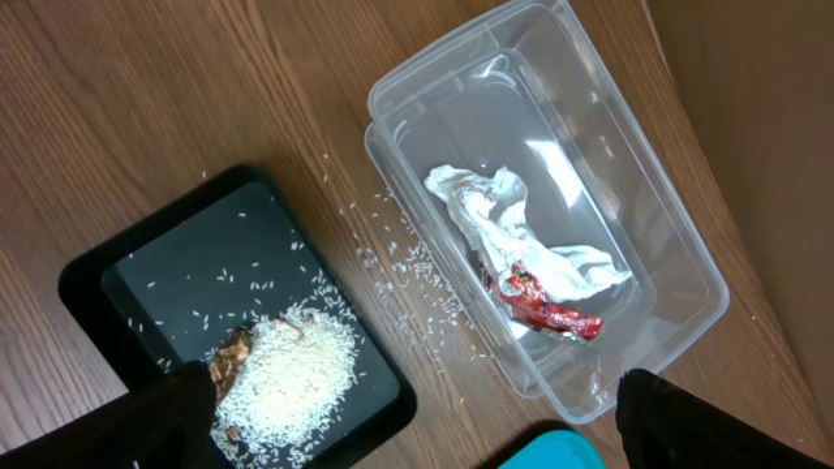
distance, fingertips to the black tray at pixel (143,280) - 0.365 metres
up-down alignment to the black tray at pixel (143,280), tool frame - down: 0.125 metres
